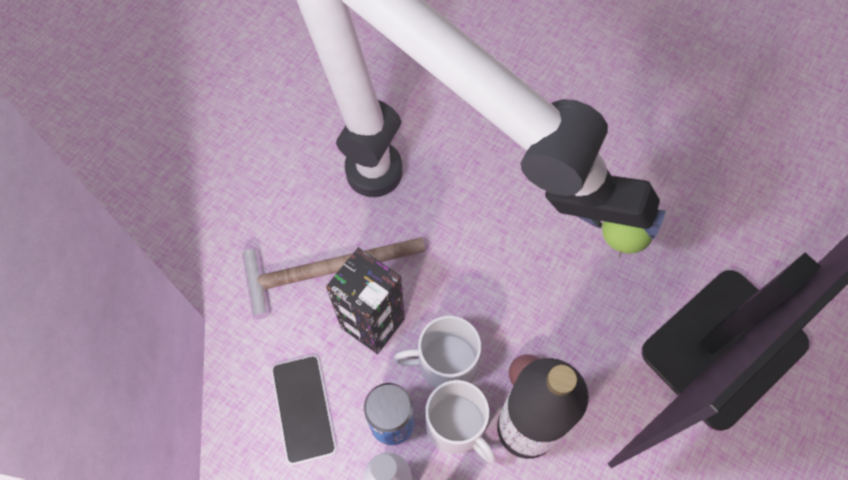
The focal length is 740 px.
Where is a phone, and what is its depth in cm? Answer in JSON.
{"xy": [303, 410], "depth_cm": 108.5}
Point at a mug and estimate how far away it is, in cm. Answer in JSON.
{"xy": [445, 351], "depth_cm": 112.4}
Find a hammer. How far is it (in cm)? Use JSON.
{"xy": [309, 271], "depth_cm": 115.6}
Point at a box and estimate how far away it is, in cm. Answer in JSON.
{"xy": [367, 300], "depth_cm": 96.2}
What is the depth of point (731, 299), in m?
1.150
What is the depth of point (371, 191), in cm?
121.2
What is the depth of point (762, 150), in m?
1.270
